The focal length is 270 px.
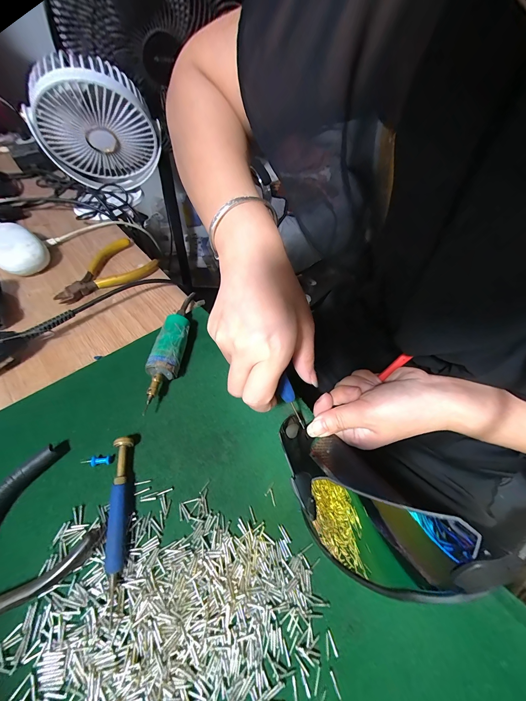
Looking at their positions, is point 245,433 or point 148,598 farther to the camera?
point 245,433

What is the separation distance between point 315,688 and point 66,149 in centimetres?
62.8

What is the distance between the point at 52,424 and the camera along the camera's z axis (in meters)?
0.236

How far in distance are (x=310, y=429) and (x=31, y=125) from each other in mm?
527

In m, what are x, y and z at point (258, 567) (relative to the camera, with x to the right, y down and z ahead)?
(-0.003, 0.148, 0.186)

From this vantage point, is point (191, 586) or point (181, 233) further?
point (181, 233)

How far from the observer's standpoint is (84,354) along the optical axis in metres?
0.280

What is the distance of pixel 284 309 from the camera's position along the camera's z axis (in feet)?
0.610

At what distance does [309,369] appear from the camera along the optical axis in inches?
8.74

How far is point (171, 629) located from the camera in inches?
6.50

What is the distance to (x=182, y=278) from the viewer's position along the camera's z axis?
1481 mm

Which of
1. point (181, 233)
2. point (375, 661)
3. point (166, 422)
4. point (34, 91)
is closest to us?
point (375, 661)

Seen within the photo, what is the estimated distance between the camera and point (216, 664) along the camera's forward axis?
159 mm

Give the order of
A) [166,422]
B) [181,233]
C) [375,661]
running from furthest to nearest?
[181,233]
[166,422]
[375,661]

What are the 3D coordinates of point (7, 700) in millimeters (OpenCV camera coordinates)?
(-139, 190, 147)

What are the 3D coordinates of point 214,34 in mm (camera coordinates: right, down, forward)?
(-38, -245, 211)

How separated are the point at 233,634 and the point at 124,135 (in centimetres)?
56.8

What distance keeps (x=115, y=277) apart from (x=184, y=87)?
20.2 centimetres

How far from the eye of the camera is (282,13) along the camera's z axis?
0.570ft

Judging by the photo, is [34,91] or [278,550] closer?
[278,550]

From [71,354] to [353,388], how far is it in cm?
28.0

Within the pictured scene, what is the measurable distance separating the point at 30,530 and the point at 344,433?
9.58 inches

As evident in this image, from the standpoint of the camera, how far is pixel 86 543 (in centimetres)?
17.7
